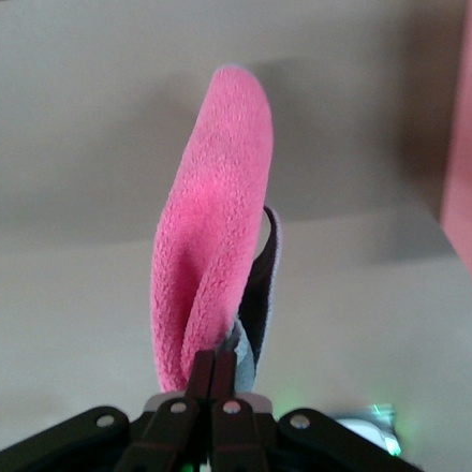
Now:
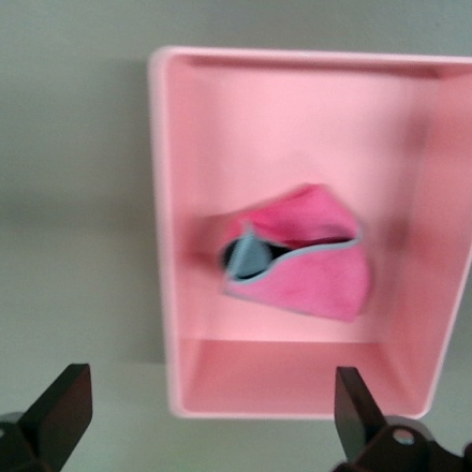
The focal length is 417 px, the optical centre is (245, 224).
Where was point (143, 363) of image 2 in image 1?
[383, 265]
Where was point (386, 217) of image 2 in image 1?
out of view
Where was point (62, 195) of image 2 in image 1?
[322, 99]
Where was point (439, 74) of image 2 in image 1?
out of view
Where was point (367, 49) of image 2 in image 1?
out of view
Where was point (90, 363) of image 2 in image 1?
[331, 273]
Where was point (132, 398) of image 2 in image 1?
[367, 302]
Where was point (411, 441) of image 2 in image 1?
on the gripper
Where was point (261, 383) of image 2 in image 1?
out of view
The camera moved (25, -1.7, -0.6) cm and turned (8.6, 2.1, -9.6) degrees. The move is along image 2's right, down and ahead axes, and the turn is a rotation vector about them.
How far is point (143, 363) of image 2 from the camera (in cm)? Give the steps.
In image 1: (383, 265)
Lens distortion: small
With the camera's turn undone = (383, 265) rotated by (-8.6, -2.1, 9.6) degrees = (356, 350)
Parallax in x = 356 - 143 = 213 px
Pixels from centre = 356 - 245 = 111 px
Depth = (focal length × move right - pixels from centre × move ahead) / parallax = (417 × 25 - 111 × (-0.6)) / 213 = (10425 - (-66.6)) / 213 = 10491.6 / 213 = 49.3 cm
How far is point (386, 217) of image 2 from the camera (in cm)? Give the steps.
In image 1: out of view, so can't triangulate
Depth by eye ≈ 42.0 cm
